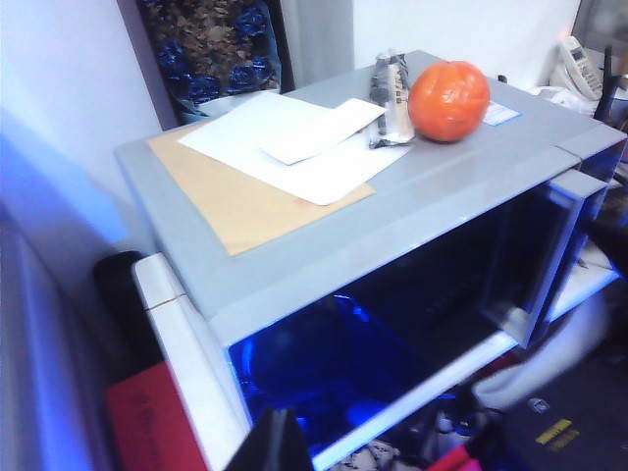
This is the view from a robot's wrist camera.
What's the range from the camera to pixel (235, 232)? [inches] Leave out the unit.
14.6
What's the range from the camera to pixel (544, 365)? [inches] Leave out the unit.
31.9
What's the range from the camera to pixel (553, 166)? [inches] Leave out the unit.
16.5
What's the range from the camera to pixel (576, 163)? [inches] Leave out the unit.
16.6
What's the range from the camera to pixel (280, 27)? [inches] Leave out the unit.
27.7
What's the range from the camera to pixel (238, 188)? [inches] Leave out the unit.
16.4
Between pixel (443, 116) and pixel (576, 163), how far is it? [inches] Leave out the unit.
5.3
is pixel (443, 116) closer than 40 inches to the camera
yep
